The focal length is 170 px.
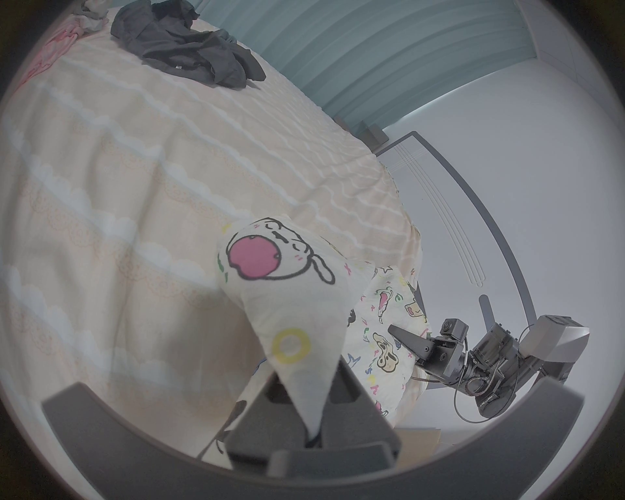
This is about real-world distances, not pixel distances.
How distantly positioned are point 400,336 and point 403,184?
3.210ft

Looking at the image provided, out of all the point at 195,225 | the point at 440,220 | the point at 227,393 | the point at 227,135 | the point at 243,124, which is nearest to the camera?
the point at 227,393

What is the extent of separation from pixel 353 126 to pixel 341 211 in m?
1.472

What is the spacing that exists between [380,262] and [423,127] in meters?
1.319

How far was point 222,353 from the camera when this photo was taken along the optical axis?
4.02 inches

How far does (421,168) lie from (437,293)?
0.729m

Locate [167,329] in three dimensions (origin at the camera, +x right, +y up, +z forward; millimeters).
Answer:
(-93, -51, 82)

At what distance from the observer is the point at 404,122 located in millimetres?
1098

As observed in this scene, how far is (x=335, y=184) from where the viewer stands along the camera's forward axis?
0.388 metres

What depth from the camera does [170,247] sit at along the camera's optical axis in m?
0.105

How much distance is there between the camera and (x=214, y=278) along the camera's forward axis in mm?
123

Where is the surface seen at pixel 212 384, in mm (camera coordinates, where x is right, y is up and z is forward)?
(-65, -88, 83)

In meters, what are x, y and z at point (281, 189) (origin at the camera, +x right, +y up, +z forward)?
(-0.043, 0.087, 0.233)

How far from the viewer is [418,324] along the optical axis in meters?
0.211

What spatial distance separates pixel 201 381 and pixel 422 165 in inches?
48.13

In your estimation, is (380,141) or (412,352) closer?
(412,352)

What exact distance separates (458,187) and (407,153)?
1.521 ft

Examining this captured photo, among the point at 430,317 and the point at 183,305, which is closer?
the point at 183,305

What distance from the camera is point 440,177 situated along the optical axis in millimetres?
739

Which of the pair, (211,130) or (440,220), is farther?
(440,220)

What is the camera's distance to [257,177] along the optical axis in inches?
8.11

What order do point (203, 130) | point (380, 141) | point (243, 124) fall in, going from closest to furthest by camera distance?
1. point (203, 130)
2. point (243, 124)
3. point (380, 141)

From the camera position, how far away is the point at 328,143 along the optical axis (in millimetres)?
547
